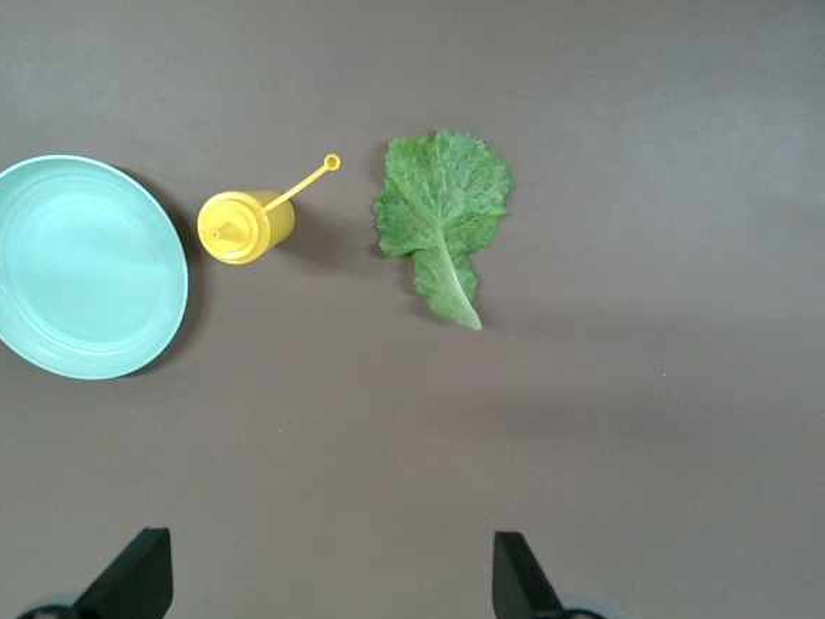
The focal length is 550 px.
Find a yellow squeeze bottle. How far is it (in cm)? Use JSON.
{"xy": [242, 224], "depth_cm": 34.6}
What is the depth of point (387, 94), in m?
0.46
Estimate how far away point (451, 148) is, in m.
0.47
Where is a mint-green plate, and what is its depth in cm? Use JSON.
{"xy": [74, 259], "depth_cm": 49.6}
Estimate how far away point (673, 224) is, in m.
0.48
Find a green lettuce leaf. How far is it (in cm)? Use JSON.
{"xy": [441, 207], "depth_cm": 46.8}
